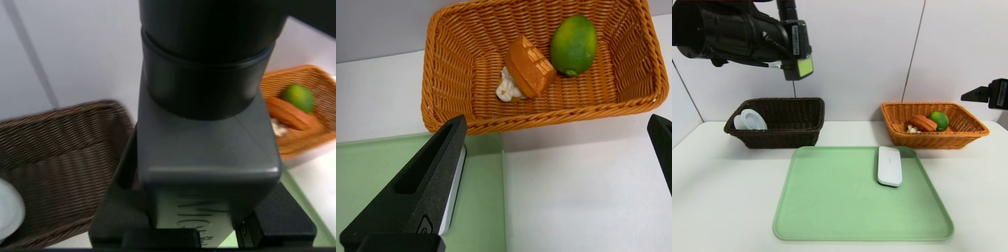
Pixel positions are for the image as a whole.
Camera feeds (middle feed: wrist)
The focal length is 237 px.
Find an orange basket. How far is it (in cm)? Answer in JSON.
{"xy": [556, 115], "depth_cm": 26.7}
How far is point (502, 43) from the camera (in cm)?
38.4
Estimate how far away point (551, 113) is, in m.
0.268
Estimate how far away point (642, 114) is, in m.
0.349
